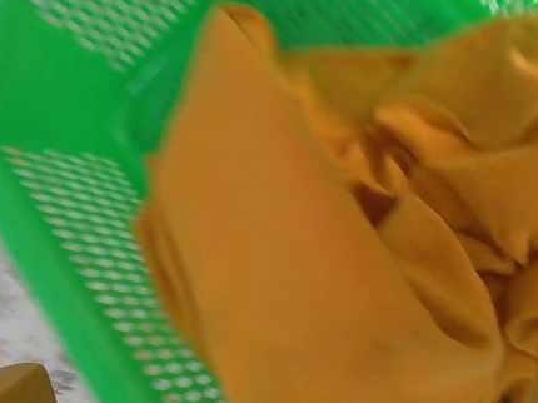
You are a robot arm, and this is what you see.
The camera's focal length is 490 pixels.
**Which way, right or left, must a person slide the green basket at pixel (53, 74) in this image to put it in line with the gripper?**
Right.

**camera fixed. does the t-shirt at pixel (389, 262) move left or right to get centred horizontally?**
Left.

**Does the t-shirt at pixel (389, 262) need to move down or up in the image so that it reaches the green basket at pixel (53, 74)?**
Up.

**The t-shirt at pixel (389, 262) is the goal; which way does the green basket at pixel (53, 74) move relative to the camera: farther or closer?**
Closer.

